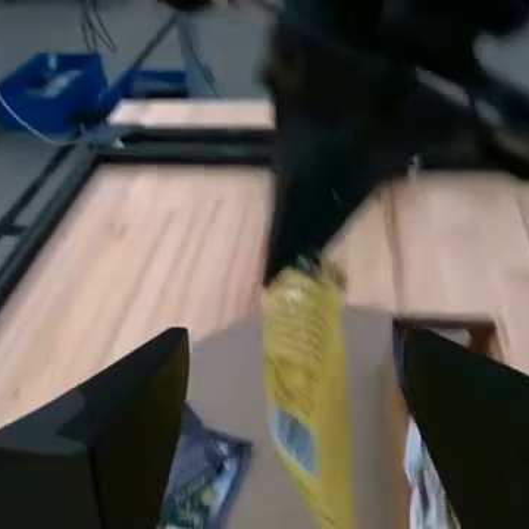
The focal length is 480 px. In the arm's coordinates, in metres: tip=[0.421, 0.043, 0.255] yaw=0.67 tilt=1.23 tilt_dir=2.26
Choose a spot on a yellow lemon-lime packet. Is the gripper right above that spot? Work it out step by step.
Yellow lemon-lime packet: pixel (304, 350)
Spot straight below the gripper: (301, 452)
Error right in the picture: about 0.003 m
Error up in the picture: about 0.020 m
Picture right, in the arm's axes = (cos(yaw), sin(yaw)) = (cos(0.67), sin(0.67)) = (0.784, 0.621)
Picture up, in the arm's axes = (-sin(yaw), cos(yaw)) = (-0.621, 0.784)
Move = error right * picture right + error up * picture up = 0.003 * (0.784, 0.621) + 0.020 * (-0.621, 0.784) = (-0.010, 0.018) m
Target = tip + move = (0.421, 0.043) + (-0.010, 0.018) = (0.411, 0.061) m
Length of the move = sqrt((-0.010)^2 + 0.018^2) = 0.021 m
Lined up (within 0.02 m)? 0.021 >= 0.02, so no
